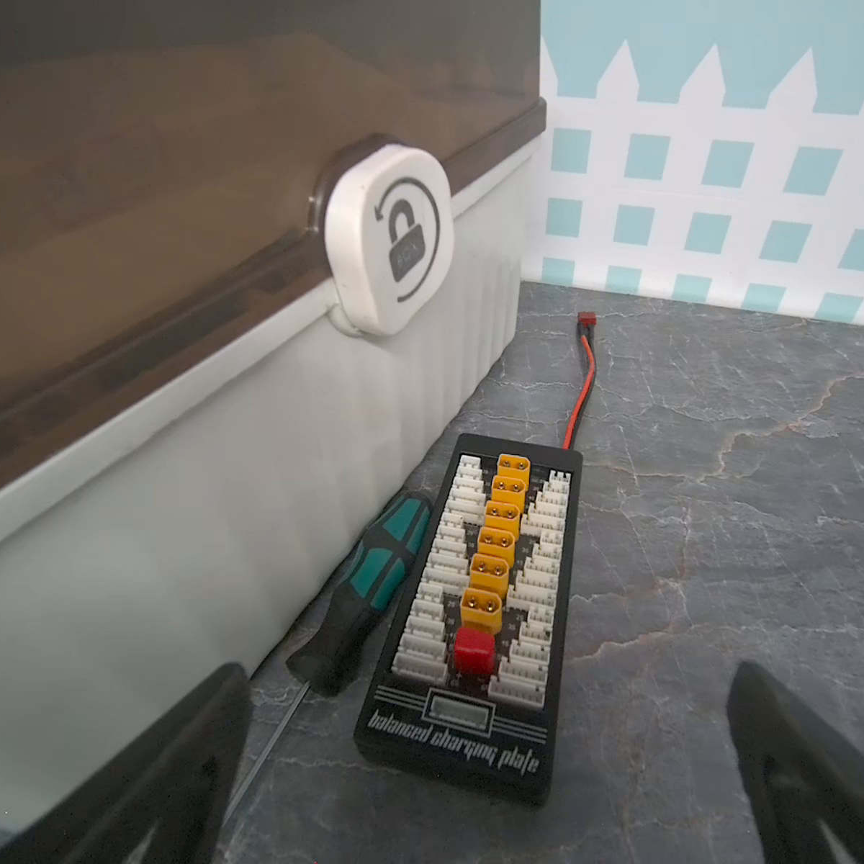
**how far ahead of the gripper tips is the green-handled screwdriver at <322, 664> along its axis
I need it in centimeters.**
The forward distance from the fingertips along the approach axis to the green-handled screwdriver at <322, 664> is 5.6 centimetres.

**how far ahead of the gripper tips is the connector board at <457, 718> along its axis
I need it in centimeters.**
The forward distance from the fingertips along the approach axis to the connector board at <457, 718> is 4.1 centimetres.

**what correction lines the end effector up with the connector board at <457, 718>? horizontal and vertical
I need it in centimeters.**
Along its own axes, the gripper should go toward the connector board at <457, 718> by 1.0 centimetres to the left and 7.1 centimetres down.

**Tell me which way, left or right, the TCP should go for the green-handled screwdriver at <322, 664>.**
To grasp the green-handled screwdriver at <322, 664>, the jaws have to slide left.

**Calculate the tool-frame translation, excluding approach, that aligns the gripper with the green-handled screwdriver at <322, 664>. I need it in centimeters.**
The alignment correction needed for the green-handled screwdriver at <322, 664> in the end effector's frame is 5.9 centimetres to the left and 6.4 centimetres down.

